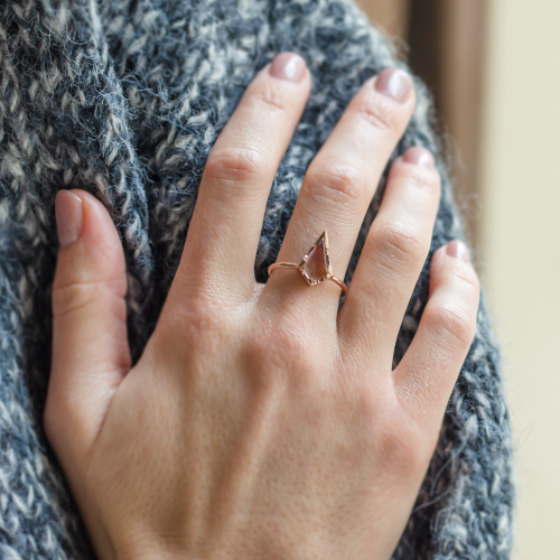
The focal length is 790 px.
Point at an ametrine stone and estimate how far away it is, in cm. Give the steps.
Position in the image: (317, 262)
Edges: (314, 280), (323, 238)
Span in the image = √((323 - 314)² + (280 - 238)²) = 43 px
Actual span ≈ 1.1 cm
Depth = focal length × actual span / span in the image = 790 × 1.1 / 43 = 20.2 cm
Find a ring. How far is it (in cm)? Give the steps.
Position in the image: (314, 264)
Edges: (271, 264), (345, 285)
Span in the image = √((345 - 271)² + (285 - 264)²) = 77 px
Actual span ≈ 1.9 cm
Depth = focal length × actual span / span in the image = 790 × 1.9 / 77 = 19.5 cm
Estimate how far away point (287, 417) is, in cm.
20.1
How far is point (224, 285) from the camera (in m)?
0.203
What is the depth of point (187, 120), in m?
0.213
